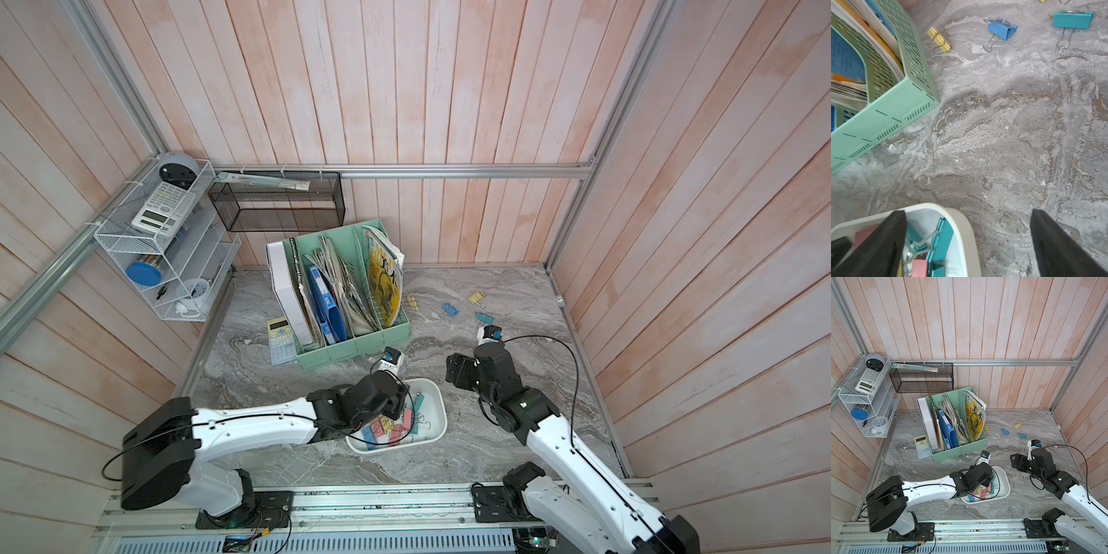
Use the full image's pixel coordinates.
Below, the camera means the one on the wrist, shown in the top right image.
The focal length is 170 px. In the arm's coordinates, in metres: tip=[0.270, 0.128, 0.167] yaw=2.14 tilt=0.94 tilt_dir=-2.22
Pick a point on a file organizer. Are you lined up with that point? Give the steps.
File organizer: at (882, 118)
Where the gripper would land if lowered straight down: (1021, 207)
Gap right in the image ≈ -0.220 m
Gap up in the image ≈ 0.133 m
Image right, in the arm's axes = (cos(yaw), sin(yaw)) = (cos(2.14), sin(2.14)) = (-0.539, 0.842)
Image up, in the arm's axes = (-sin(yaw), cos(yaw)) = (-0.842, -0.539)
Move = gap right * image right + gap up * image up = -0.220 * (-0.539, 0.842) + 0.133 * (-0.842, -0.539) = (0.007, -0.257) m
Target = tip + move = (0.270, 0.128) + (0.007, -0.257) = (0.277, -0.129) m
Distance to move = sqrt(0.007^2 + (-0.257)^2) = 0.257 m
Lined up (within 0.02 m)? 0.257 >= 0.02, so no
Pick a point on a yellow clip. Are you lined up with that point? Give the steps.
Yellow clip: at (938, 39)
Where the gripper would land if lowered straight down: (1021, 207)
Gap right in the image ≈ -0.122 m
Gap up in the image ≈ 0.281 m
Image right, in the arm's axes = (cos(yaw), sin(yaw)) = (cos(2.14), sin(2.14)) = (-0.539, 0.842)
Image up, in the arm's axes = (-sin(yaw), cos(yaw)) = (-0.842, -0.539)
Move = gap right * image right + gap up * image up = -0.122 * (-0.539, 0.842) + 0.281 * (-0.842, -0.539) = (-0.171, -0.254) m
Target = tip + move = (0.270, 0.128) + (-0.171, -0.254) = (0.099, -0.126) m
Distance to move = sqrt((-0.171)^2 + (-0.254)^2) = 0.306 m
Lined up (within 0.02 m)? 0.306 >= 0.02, so no
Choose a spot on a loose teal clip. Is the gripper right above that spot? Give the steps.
Loose teal clip: at (1072, 19)
Where the gripper would land if lowered straight down: (1021, 207)
Gap right in the image ≈ 0.106 m
Gap up in the image ≈ 0.246 m
Image right, in the arm's axes = (cos(yaw), sin(yaw)) = (cos(2.14), sin(2.14)) = (-0.539, 0.842)
Image up, in the arm's axes = (-sin(yaw), cos(yaw)) = (-0.842, -0.539)
Move = gap right * image right + gap up * image up = 0.106 * (-0.539, 0.842) + 0.246 * (-0.842, -0.539) = (-0.264, -0.043) m
Target = tip + move = (0.270, 0.128) + (-0.264, -0.043) = (0.006, 0.085) m
Distance to move = sqrt((-0.264)^2 + (-0.043)^2) = 0.267 m
Lined up (within 0.02 m)? 0.267 >= 0.02, so no
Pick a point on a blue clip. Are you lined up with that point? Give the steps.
Blue clip: at (1001, 30)
Where the gripper would land if lowered straight down: (1021, 207)
Gap right in the image ≈ -0.001 m
Gap up in the image ≈ 0.273 m
Image right, in the arm's axes = (cos(yaw), sin(yaw)) = (cos(2.14), sin(2.14)) = (-0.539, 0.842)
Image up, in the arm's axes = (-sin(yaw), cos(yaw)) = (-0.842, -0.539)
Move = gap right * image right + gap up * image up = -0.001 * (-0.539, 0.842) + 0.273 * (-0.842, -0.539) = (-0.229, -0.148) m
Target = tip + move = (0.270, 0.128) + (-0.229, -0.148) = (0.041, -0.020) m
Distance to move = sqrt((-0.229)^2 + (-0.148)^2) = 0.273 m
Lined up (within 0.02 m)? 0.273 >= 0.02, so no
